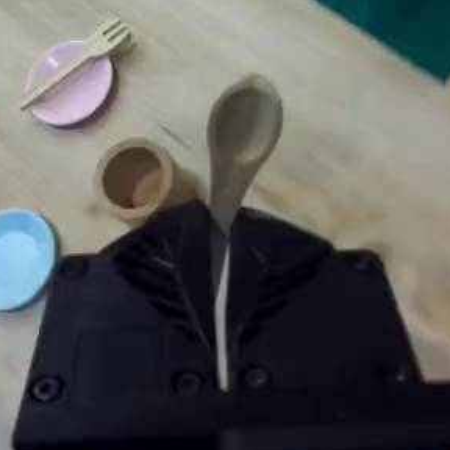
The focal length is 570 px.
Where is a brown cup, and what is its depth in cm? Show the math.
Position in the image: (142, 183)
Edge pixels: (96, 199), (173, 162)
Size in pixels = √((173 − 96)² + (199 − 162)²) = 85 px
Actual size ≈ 5.9 cm
Depth = focal length × actual size ÷ size in pixels = 570 × 5.9 ÷ 85 = 39.6 cm
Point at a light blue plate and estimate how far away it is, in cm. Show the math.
Position in the image: (11, 249)
Edge pixels: (9, 210), (9, 310)
Size in pixels = 310 − 210 = 100 px
Actual size ≈ 7.8 cm
Depth = focal length × actual size ÷ size in pixels = 570 × 7.8 ÷ 100 = 44.5 cm
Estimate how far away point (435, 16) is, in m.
0.430
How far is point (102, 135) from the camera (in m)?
0.469
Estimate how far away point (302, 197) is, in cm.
41.3
